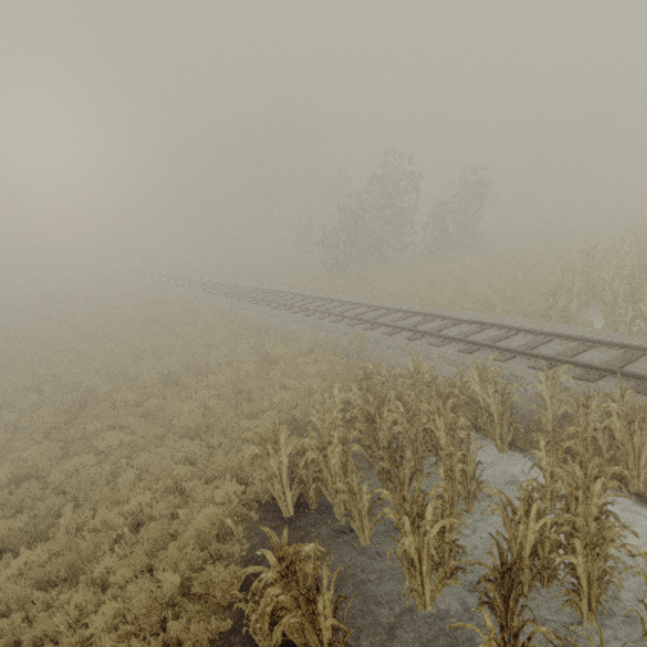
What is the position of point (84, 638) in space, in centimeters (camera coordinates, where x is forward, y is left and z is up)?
(651, 322, -429)

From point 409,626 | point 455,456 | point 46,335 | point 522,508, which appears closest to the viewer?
point 522,508

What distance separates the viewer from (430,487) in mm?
8675

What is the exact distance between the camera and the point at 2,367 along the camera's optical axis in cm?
2388

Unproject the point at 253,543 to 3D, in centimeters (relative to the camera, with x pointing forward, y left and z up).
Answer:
(806, 118, -375)

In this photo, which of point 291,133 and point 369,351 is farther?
point 291,133

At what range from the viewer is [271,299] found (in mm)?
27442

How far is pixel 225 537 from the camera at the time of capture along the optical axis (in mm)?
8378

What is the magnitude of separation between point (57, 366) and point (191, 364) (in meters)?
6.78

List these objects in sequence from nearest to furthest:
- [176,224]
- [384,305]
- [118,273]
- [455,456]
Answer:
[455,456], [384,305], [118,273], [176,224]

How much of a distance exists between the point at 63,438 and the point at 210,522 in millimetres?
6887

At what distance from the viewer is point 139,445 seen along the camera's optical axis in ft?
40.8

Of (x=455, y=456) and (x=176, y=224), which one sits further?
(x=176, y=224)

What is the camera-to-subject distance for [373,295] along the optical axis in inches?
991

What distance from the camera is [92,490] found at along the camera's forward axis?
10399 mm

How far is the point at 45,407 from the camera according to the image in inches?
629

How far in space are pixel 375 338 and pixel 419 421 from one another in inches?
316

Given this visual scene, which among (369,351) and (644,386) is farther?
(369,351)

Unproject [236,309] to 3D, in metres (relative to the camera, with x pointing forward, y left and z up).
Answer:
(27.53, 4.61, 0.60)

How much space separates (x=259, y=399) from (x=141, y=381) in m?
5.57
